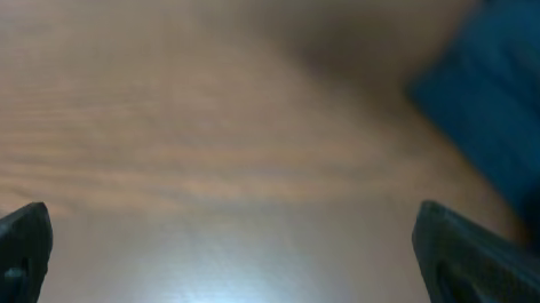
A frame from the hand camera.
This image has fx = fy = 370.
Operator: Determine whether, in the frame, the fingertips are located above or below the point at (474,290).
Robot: Above.
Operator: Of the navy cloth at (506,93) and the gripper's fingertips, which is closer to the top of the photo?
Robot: The navy cloth at (506,93).
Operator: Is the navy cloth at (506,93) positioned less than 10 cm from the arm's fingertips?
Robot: No.
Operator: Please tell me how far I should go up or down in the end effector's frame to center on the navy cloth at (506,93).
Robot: Down by 2.8 cm.
